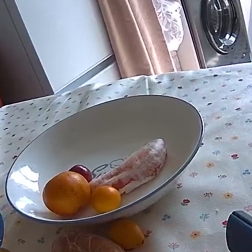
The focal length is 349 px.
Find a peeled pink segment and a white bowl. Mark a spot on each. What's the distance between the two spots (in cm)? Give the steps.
Peeled pink segment: pixel (140, 168), depth ≈ 31.7 cm
White bowl: pixel (56, 142), depth ≈ 41.2 cm
Offset across the image ≈ 9.5 cm
Depth offset = 41.2 - 31.7 = 9.5 cm
Straight-line distance = sqrt(offset across the image^2 + depth offset^2) = sqrt(9.5^2 + 9.5^2) = 13.4 cm
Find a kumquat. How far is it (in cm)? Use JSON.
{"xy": [125, 233], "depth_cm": 26.0}
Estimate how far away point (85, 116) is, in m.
0.43
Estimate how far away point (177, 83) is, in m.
0.51
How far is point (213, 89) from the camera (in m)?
0.46
